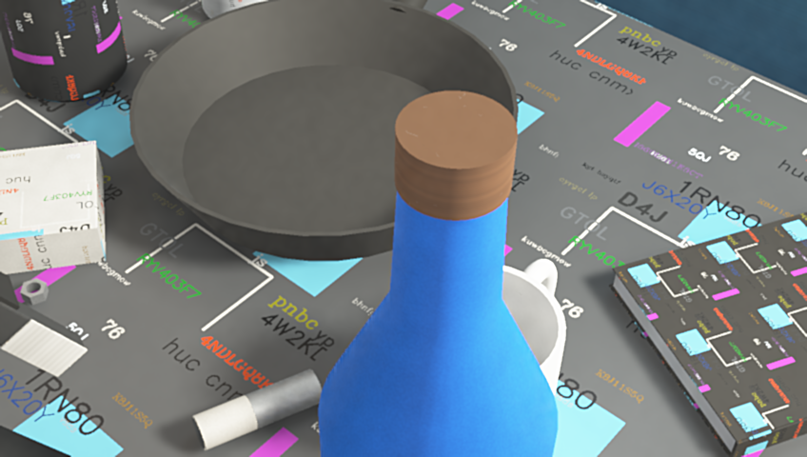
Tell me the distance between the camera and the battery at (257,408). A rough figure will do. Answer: 22 in
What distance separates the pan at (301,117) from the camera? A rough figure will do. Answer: 29 in
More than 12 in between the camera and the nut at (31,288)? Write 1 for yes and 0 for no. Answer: 1
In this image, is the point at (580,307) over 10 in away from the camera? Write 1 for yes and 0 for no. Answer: 1
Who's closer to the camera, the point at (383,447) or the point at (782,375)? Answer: the point at (383,447)
